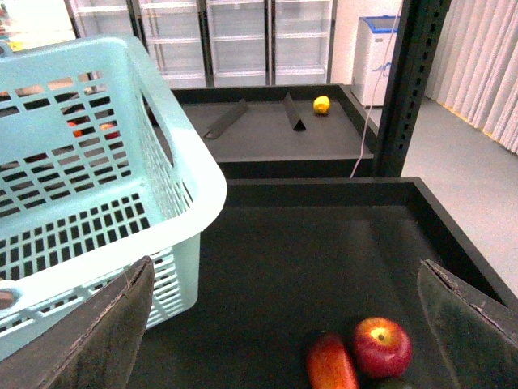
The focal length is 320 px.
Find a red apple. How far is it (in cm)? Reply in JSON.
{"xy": [382, 348], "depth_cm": 43.3}
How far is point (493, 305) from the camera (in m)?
0.08
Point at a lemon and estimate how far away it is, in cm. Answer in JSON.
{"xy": [323, 104], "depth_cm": 127.0}
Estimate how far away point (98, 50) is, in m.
0.33
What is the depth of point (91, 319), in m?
0.07
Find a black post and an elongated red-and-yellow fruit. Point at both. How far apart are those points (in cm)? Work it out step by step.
Black post: at (409, 81), depth ≈ 65.9 cm
Elongated red-and-yellow fruit: at (331, 365), depth ≈ 42.6 cm
Offset in the image plane ≈ 51.0 cm
Depth offset = 65.9 − 42.6 = 23.3 cm
Straight-line distance = √(offset in the image plane² + depth offset²) = √(51.0² + 23.3²) = 56.1 cm
